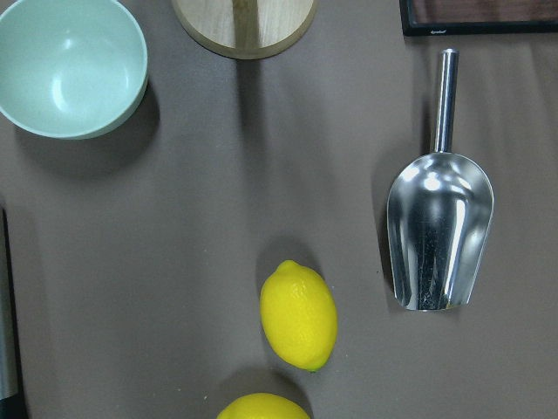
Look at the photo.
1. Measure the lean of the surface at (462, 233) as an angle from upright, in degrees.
78 degrees.
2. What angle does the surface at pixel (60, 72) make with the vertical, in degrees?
70 degrees.
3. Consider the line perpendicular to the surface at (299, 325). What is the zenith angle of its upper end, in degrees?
13 degrees.
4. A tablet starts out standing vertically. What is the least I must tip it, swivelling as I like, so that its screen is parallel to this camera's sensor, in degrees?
82 degrees.
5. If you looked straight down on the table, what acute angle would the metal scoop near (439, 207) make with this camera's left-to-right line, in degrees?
88 degrees.
